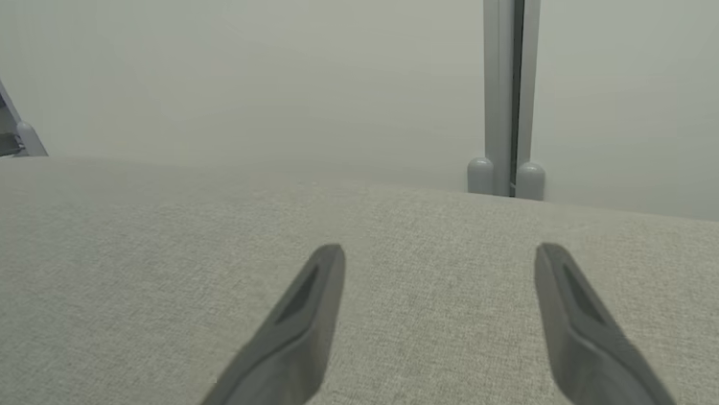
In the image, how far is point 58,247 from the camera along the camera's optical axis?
1.171 ft

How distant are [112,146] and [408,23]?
689mm

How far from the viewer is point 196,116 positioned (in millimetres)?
873

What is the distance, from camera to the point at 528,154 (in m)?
0.637

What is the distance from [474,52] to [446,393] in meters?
0.499

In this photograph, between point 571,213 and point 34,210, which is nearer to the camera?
point 571,213

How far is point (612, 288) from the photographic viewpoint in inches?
9.38

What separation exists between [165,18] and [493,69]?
0.517m

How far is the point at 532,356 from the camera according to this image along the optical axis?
0.206m

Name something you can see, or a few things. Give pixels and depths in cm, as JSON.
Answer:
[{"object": "post", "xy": [502, 22], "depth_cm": 56.9}]

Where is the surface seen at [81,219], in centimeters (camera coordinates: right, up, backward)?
(-21.1, -1.3, -39.4)

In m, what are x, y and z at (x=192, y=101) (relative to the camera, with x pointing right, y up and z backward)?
(-0.281, 0.171, -0.859)

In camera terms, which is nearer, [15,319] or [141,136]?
[15,319]

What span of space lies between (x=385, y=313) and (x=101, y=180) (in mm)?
342

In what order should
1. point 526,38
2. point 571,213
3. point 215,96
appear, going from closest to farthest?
point 571,213, point 526,38, point 215,96

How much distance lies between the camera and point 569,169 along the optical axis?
2.030 feet

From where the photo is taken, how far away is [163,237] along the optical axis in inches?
13.74

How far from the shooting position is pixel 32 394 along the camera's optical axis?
9.31 inches
